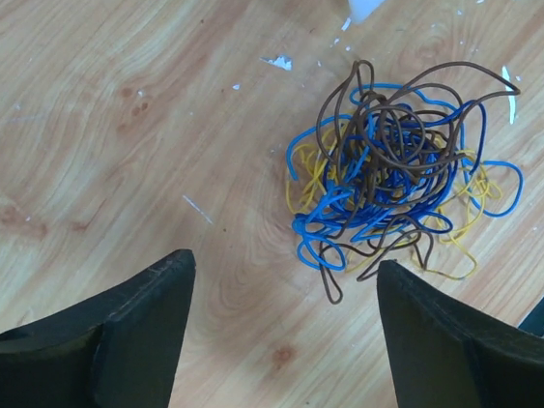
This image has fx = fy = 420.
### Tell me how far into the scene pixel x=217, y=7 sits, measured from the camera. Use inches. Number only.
8.8

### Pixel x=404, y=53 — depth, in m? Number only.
0.235

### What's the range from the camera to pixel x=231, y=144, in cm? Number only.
23.5

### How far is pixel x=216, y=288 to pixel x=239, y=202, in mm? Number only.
53

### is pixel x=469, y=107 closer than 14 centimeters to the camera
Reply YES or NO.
NO

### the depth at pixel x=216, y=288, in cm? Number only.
24.6

